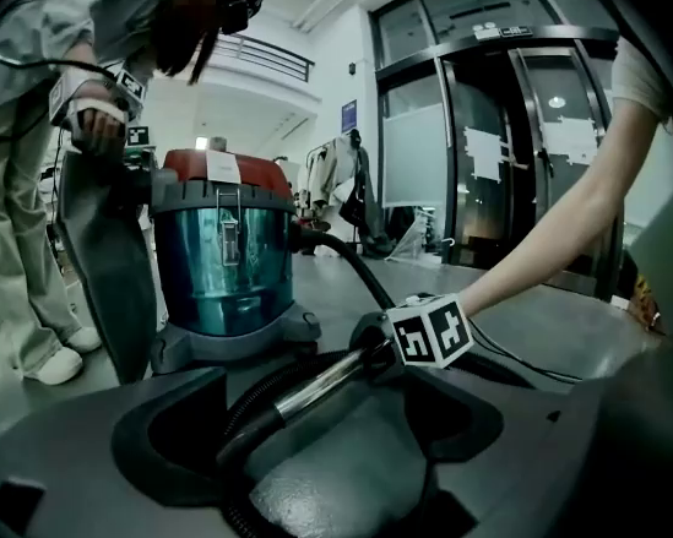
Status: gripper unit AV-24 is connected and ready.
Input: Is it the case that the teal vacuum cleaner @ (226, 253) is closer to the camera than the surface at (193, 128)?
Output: Yep
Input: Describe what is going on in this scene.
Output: Two people are handling equipment in a bright indoor space with a grey floor, and both have cube-shaped markers at their wrists. A shiny canister machine with a hose stands between them, and one person reaches toward a metal tube in the foreground. Behind them are clothes on a rack and dark-framed glass doors.
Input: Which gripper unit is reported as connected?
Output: AV-24
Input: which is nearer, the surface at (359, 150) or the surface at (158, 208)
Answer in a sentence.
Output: Of the surface at (359, 150) and the surface at (158, 208), the camera is closer to the surface at (158, 208).
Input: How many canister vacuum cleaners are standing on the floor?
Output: One
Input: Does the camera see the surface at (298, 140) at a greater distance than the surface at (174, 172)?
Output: Yep
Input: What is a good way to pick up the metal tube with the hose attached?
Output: Grip the rigid metal part and avoid kinking the hose.
